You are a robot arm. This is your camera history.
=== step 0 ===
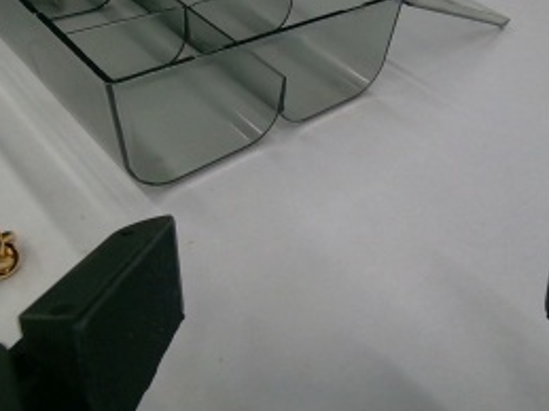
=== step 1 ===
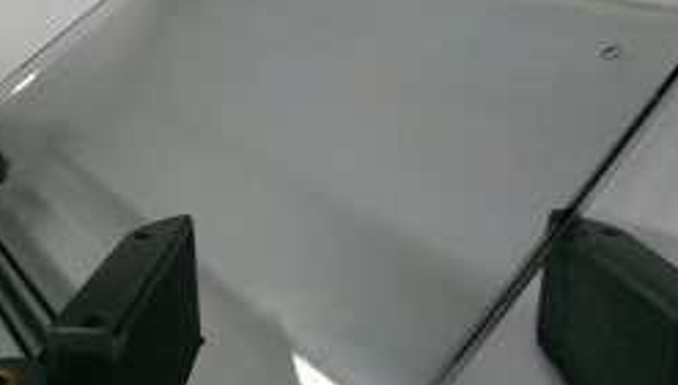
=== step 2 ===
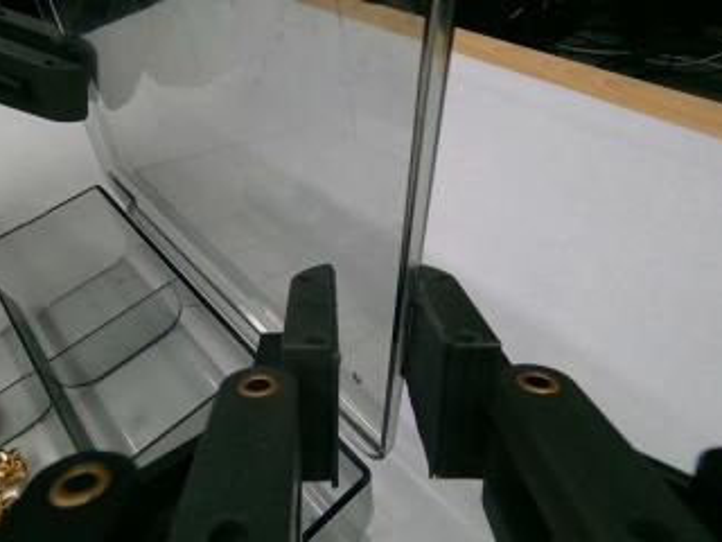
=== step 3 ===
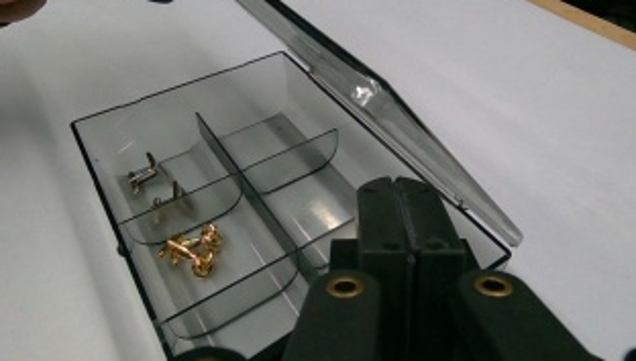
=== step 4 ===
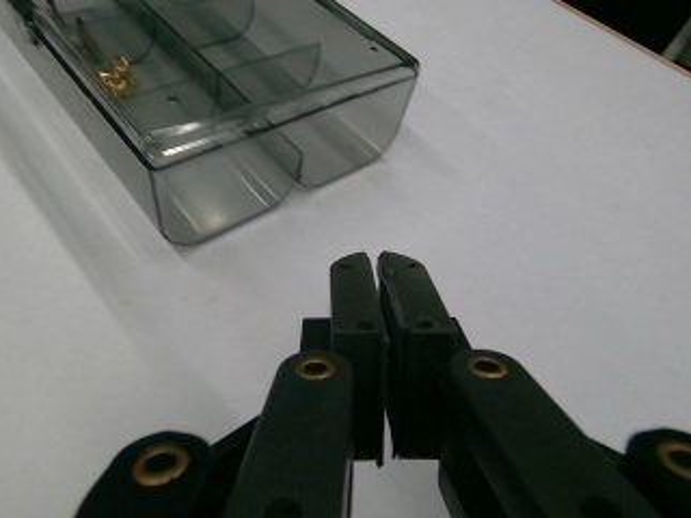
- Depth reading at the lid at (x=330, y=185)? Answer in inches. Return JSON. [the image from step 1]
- {"estimate_in": 5.8}
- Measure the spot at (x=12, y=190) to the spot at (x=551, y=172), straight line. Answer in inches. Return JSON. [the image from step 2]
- {"estimate_in": 12.7}
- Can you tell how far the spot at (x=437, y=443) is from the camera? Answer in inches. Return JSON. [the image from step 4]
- {"estimate_in": 3.1}
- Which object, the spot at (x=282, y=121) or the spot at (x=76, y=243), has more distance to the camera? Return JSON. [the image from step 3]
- {"estimate": "spot at (x=282, y=121)"}
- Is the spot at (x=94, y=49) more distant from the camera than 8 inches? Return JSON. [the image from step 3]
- {"estimate": true}
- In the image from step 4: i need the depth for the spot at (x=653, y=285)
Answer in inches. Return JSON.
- {"estimate_in": 8.5}
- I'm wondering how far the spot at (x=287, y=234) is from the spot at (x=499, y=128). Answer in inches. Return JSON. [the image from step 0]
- {"estimate_in": 4.6}
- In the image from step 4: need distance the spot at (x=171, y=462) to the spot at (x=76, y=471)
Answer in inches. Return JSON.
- {"estimate_in": 3.6}
